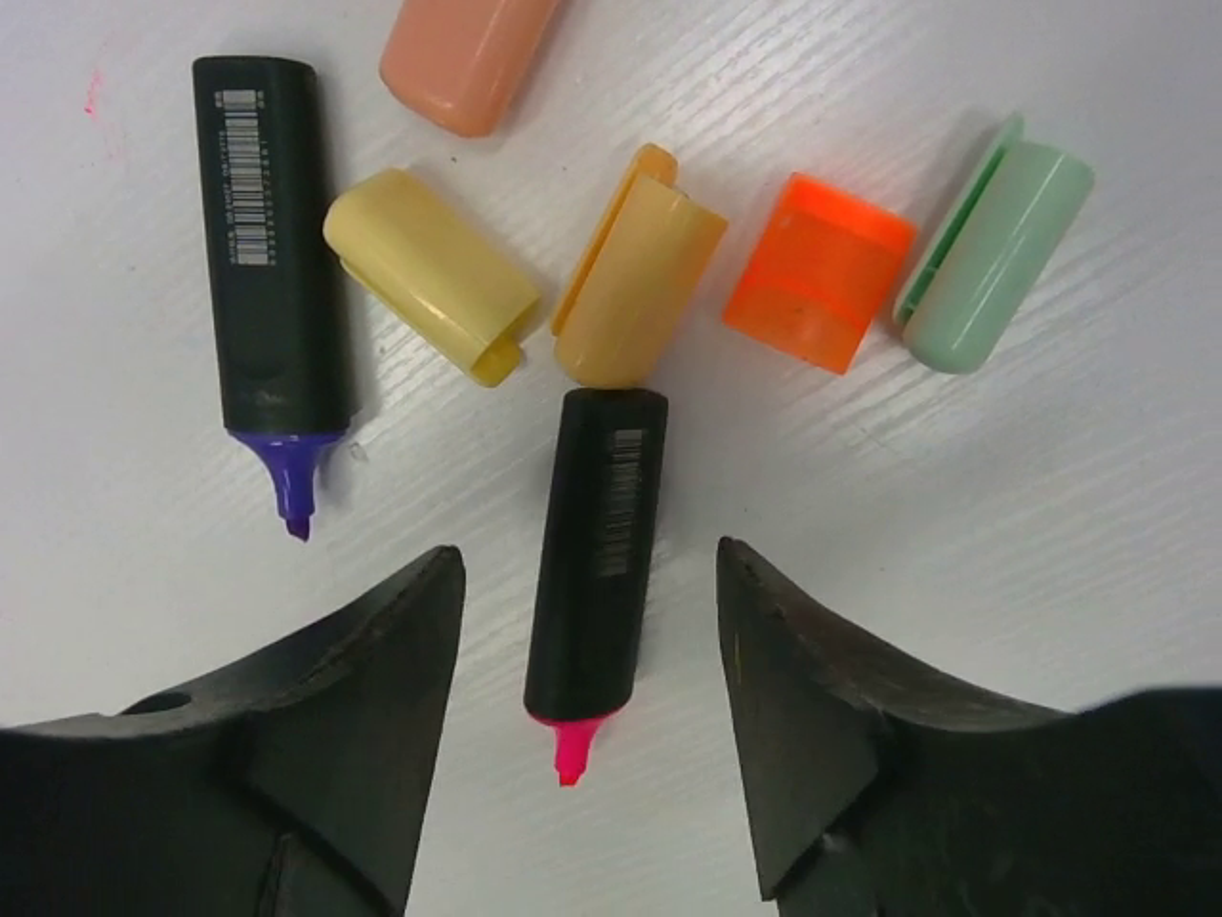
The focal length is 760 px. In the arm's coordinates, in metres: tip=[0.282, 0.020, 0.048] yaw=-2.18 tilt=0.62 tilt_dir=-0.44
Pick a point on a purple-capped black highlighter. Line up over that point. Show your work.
Purple-capped black highlighter: pixel (281, 333)
Where the gripper would land: (596, 539)
Gap right in the picture ~ -0.064 m
Gap up in the picture ~ 0.044 m
Picture right, in the arm's axes = (cos(yaw), sin(yaw)) = (cos(-2.18), sin(-2.18)) = (-0.572, -0.820)
Picture up, in the arm's axes = (-sin(yaw), cos(yaw)) = (0.820, -0.572)
Move = gap right * picture right + gap up * picture up = -0.064 * (-0.572, -0.820) + 0.044 * (0.820, -0.572) = (0.073, 0.027) m
Goal = tip + move = (0.282, 0.020) + (0.073, 0.027) = (0.355, 0.047) m
Length of the move = sqrt(0.073**2 + 0.027**2) = 0.078 m
Lined up before moving (within 0.02 m)? 0.078 >= 0.02, so no
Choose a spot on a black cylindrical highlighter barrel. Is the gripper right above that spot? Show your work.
Black cylindrical highlighter barrel: pixel (613, 430)
Where the gripper would land: (596, 539)
Gap right in the picture ~ 0.003 m
Gap up in the picture ~ 0.023 m
Picture right, in the arm's axes = (cos(yaw), sin(yaw)) = (cos(-2.18), sin(-2.18)) = (-0.572, -0.820)
Picture up, in the arm's axes = (-sin(yaw), cos(yaw)) = (0.820, -0.572)
Move = gap right * picture right + gap up * picture up = 0.003 * (-0.572, -0.820) + 0.023 * (0.820, -0.572) = (0.017, -0.016) m
Goal = tip + move = (0.282, 0.020) + (0.017, -0.016) = (0.299, 0.004) m
Length of the move = sqrt(0.017**2 + (-0.016)**2) = 0.023 m
Lined up (within 0.02 m)? 0.023 >= 0.02, so no
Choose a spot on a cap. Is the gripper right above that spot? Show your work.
Cap: pixel (986, 256)
Where the gripper would land: (596, 539)
Gap right in the picture ~ 0.070 m
Gap up in the picture ~ 0.056 m
Picture right, in the arm's axes = (cos(yaw), sin(yaw)) = (cos(-2.18), sin(-2.18)) = (-0.572, -0.820)
Picture up, in the arm's axes = (-sin(yaw), cos(yaw)) = (0.820, -0.572)
Move = gap right * picture right + gap up * picture up = 0.070 * (-0.572, -0.820) + 0.056 * (0.820, -0.572) = (0.006, -0.089) m
Goal = tip + move = (0.282, 0.020) + (0.006, -0.089) = (0.288, -0.069) m
Length of the move = sqrt(0.006**2 + (-0.089)**2) = 0.089 m
Lined up (within 0.02 m)? 0.089 >= 0.02, so no
